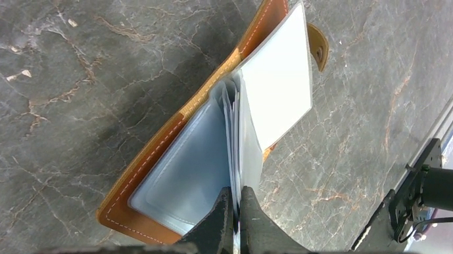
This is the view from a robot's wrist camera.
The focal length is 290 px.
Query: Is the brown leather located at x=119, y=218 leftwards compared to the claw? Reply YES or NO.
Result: YES
